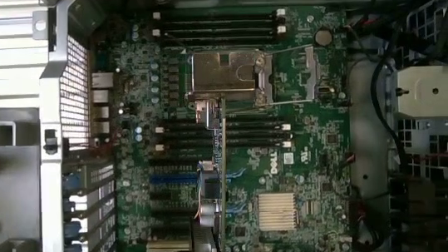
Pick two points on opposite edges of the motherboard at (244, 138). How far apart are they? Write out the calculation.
True span ≈ 28.7 cm
Opposite edges: (113, 145), (349, 134)
Apparent span = sqrt((349 - 113)^2 + (145 - 134)^2) = 236 px
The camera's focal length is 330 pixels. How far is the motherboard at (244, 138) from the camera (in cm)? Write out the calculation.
Depth = focal length * true span / apparent span = 330 * 28.7 / 236 = 40.1 cm
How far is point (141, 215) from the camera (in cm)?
40.2
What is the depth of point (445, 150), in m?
0.33
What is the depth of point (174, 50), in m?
0.40
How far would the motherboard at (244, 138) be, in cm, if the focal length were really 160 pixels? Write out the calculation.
Depth = focal length * true span / apparent span = 160 * 28.7 / 236 = 19.5 cm
